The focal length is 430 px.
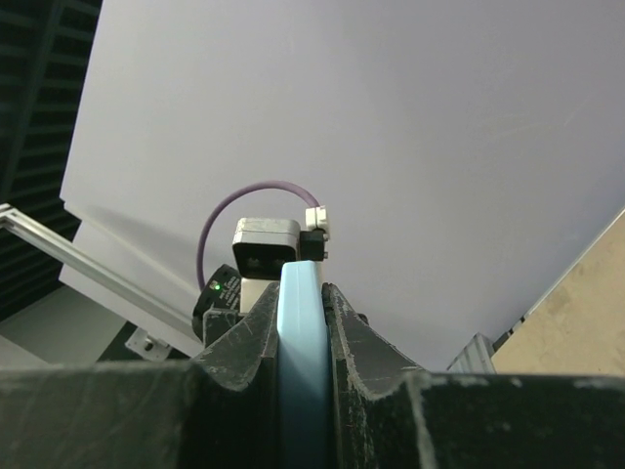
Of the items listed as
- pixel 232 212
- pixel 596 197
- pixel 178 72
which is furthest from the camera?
pixel 232 212

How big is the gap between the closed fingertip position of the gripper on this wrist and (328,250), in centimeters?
65.1

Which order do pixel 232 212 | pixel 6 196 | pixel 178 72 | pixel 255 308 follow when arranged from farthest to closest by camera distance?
pixel 6 196 > pixel 232 212 > pixel 178 72 > pixel 255 308

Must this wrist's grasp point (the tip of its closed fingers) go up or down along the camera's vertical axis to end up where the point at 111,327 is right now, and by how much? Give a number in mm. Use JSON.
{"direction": "down", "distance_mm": 747}

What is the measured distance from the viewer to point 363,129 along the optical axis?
2.321ft

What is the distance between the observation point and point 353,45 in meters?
0.67

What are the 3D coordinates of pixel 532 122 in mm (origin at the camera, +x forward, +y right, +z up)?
(647, 336, 170)

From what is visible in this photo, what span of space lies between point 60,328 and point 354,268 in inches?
129.38

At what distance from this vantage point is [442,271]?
760 millimetres

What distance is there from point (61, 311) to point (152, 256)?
10.061 feet

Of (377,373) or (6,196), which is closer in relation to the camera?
(377,373)

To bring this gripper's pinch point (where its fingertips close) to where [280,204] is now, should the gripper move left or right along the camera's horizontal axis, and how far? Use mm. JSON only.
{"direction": "left", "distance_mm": 57}

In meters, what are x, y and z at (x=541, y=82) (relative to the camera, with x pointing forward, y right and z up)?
(0.626, 0.338, 0.224)

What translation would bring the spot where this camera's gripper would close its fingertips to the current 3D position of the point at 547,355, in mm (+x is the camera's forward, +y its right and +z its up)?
(444, 333, -142)

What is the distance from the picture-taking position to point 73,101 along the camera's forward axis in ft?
8.83

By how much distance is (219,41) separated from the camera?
720 mm

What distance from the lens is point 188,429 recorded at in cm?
3.5

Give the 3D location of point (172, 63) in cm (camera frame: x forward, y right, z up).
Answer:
(75.9, -25.2, 30.6)

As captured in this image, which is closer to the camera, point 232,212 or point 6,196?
point 232,212

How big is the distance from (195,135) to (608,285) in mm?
705

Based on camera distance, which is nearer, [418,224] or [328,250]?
[418,224]

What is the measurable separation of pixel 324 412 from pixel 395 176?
65.9cm

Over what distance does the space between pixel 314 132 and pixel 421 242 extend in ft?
0.88

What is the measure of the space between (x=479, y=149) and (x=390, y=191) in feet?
0.51

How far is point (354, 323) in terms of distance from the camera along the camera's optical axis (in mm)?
103

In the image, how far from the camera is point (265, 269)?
0.931 feet

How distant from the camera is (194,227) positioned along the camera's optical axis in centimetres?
87.6
